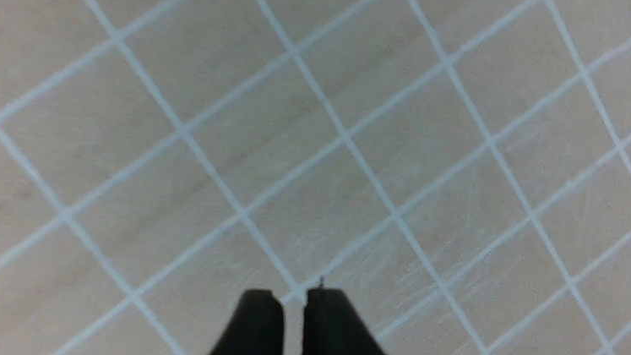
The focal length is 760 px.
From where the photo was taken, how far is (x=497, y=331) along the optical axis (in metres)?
0.329

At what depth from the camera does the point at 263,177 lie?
27.6 centimetres

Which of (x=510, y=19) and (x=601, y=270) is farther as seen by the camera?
(x=601, y=270)

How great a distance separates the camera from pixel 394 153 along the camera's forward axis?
292 mm

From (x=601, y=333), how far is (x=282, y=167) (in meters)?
0.173

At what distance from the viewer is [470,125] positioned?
301 millimetres

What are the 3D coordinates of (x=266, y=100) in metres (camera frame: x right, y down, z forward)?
(-0.017, -0.028, 0.270)

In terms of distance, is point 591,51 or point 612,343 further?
point 612,343

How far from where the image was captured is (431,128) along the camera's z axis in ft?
0.969

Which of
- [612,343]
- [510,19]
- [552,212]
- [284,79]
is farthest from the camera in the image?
[612,343]

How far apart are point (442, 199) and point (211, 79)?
0.105m

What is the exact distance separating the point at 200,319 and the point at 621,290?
7.46 inches

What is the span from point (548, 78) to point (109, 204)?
0.581ft

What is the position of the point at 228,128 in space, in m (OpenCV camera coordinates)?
(-0.031, -0.017, 0.268)

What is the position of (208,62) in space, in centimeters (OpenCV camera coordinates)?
(-3.7, -3.9, 26.0)

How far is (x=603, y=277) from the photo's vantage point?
342mm

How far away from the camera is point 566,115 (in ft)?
1.032

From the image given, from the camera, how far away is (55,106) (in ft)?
0.808

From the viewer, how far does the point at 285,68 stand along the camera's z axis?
270 mm

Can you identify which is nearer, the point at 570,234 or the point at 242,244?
the point at 242,244

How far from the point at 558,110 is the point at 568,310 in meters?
0.090

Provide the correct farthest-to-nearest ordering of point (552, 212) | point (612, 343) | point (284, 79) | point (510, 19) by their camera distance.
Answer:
point (612, 343) → point (552, 212) → point (510, 19) → point (284, 79)

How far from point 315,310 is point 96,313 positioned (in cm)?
18.0
